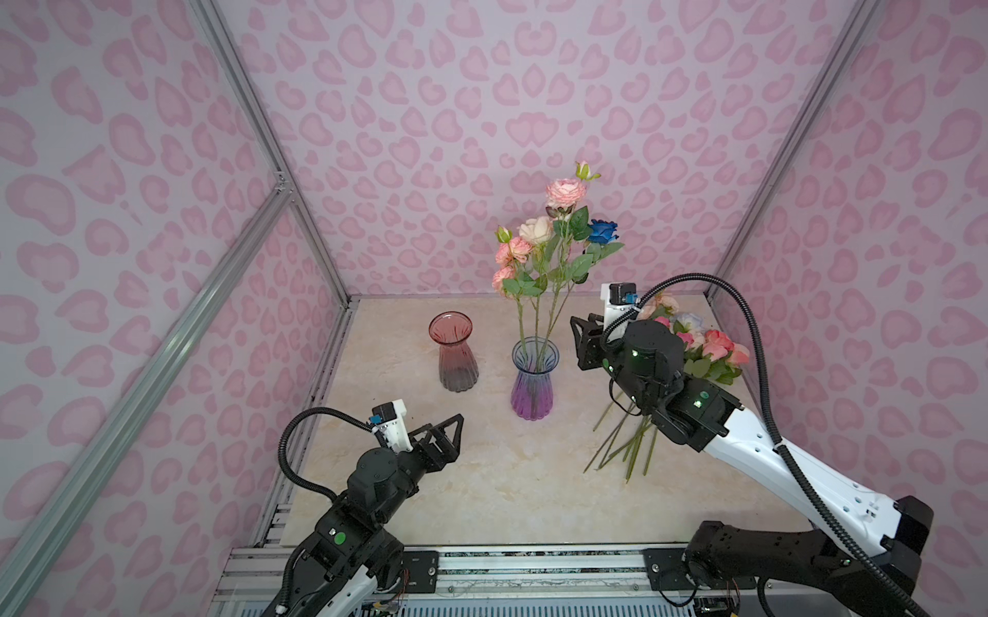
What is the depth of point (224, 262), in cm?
75.1
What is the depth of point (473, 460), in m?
0.895
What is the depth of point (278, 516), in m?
0.841
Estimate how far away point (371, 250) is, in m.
1.135
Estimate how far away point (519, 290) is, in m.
0.759
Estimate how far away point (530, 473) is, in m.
0.882
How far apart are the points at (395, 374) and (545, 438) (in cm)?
44.0
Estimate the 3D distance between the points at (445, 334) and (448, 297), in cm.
35.8
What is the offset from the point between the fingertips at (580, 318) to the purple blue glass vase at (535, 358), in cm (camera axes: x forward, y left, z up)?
17.7, 6.8, -8.7
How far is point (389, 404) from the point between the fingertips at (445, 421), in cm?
12.8
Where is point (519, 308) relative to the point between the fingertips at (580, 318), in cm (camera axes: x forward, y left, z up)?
10.1, 10.6, 2.3
